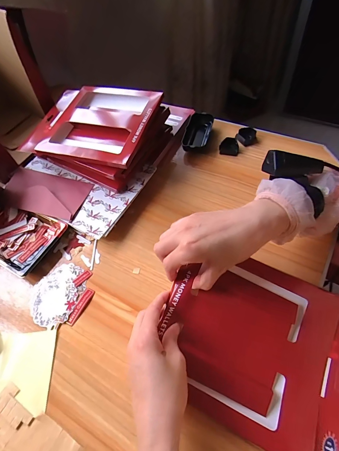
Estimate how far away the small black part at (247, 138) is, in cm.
54.7
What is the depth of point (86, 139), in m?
0.48
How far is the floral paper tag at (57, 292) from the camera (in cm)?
40.7
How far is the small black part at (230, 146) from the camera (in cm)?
53.5
